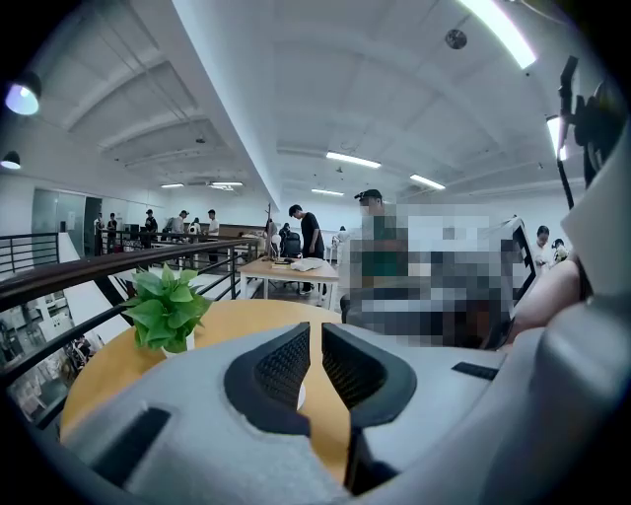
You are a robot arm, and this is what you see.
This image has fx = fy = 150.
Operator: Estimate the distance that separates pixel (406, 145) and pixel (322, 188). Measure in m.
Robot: 3.47 meters
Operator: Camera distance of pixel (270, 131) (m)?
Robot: 2.54 meters
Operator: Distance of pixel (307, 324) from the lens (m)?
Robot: 0.10 meters
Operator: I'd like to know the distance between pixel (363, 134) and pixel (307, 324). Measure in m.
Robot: 3.81 meters
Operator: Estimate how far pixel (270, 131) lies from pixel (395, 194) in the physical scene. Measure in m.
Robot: 4.83 meters
